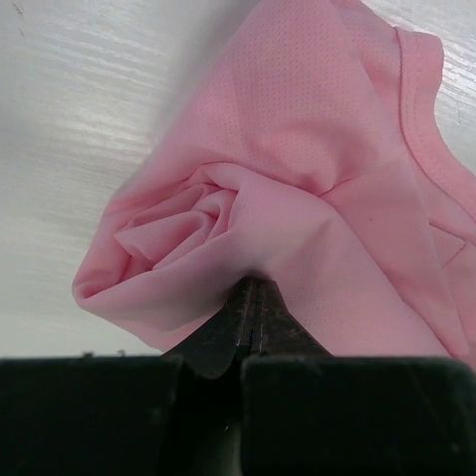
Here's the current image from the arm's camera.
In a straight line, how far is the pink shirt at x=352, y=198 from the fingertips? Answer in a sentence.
From the end effector fingertips to the pink shirt at x=352, y=198 it is 51mm.
